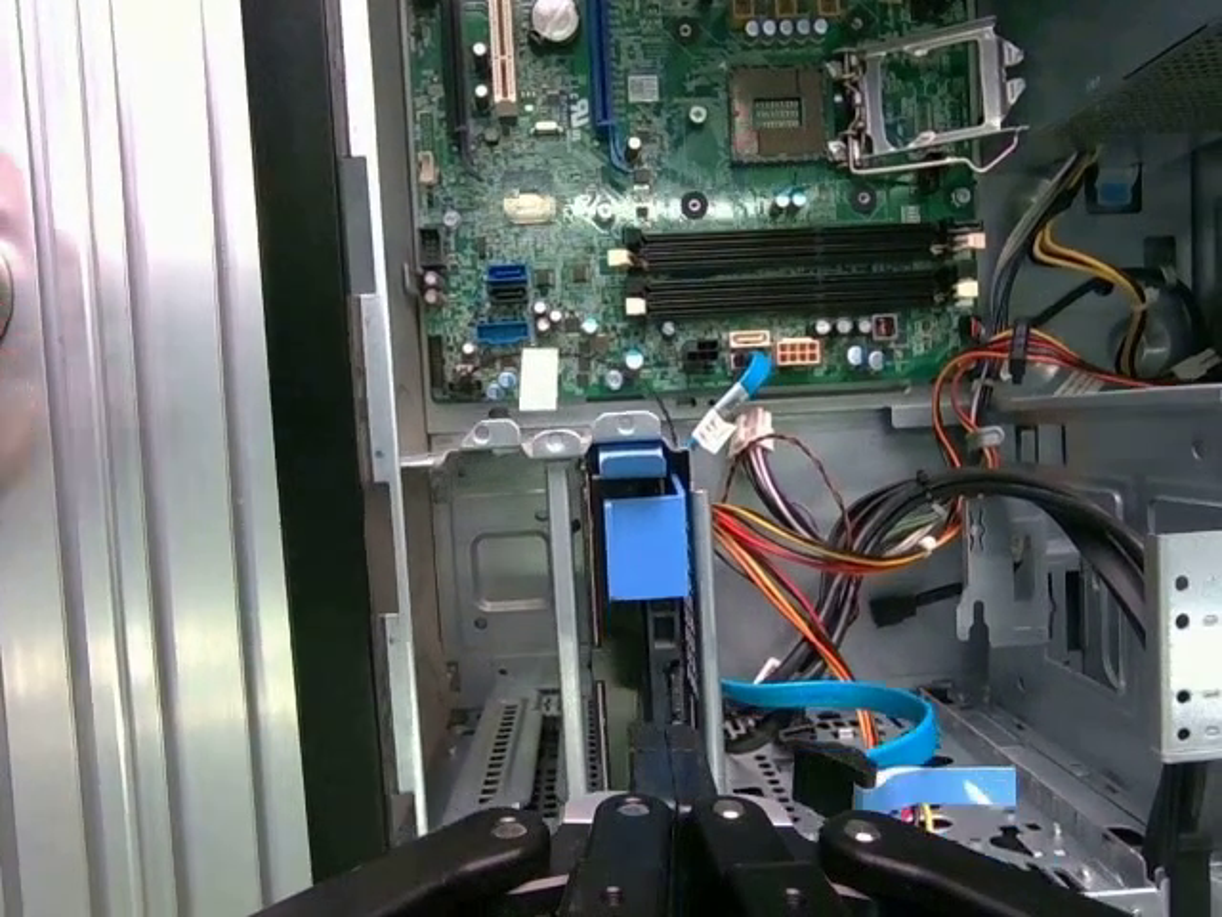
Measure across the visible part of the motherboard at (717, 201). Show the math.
Actual size ~ 24.5 cm
Endpoints: (417, 201), (972, 201)
Size in pixels = 972 - 417 = 555 px
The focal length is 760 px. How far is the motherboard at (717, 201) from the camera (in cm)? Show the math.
Distance = focal length * actual size / size in pixels = 760 * 24.5 / 555 = 33.5 cm
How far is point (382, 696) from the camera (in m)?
0.182
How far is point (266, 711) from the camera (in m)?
0.357
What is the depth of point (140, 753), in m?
0.354
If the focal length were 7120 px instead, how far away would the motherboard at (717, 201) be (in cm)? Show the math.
Distance = focal length * actual size / size in pixels = 7120 * 24.5 / 555 = 314.3 cm
